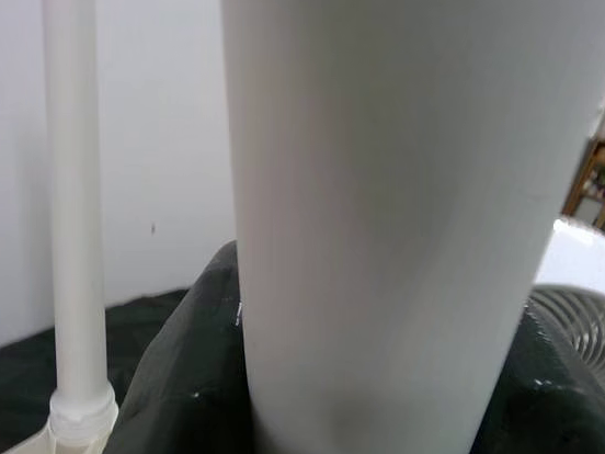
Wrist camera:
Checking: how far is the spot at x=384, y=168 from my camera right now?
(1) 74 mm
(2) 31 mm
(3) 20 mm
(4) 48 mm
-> 4
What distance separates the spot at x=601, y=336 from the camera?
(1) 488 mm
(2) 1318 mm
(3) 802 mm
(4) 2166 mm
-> 1
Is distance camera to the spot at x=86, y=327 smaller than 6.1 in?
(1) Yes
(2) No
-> 2
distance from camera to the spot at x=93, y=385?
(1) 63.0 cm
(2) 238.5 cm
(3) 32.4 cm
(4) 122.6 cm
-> 3
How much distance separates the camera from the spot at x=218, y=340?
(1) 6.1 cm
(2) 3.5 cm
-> 1
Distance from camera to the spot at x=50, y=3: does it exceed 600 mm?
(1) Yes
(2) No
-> 2
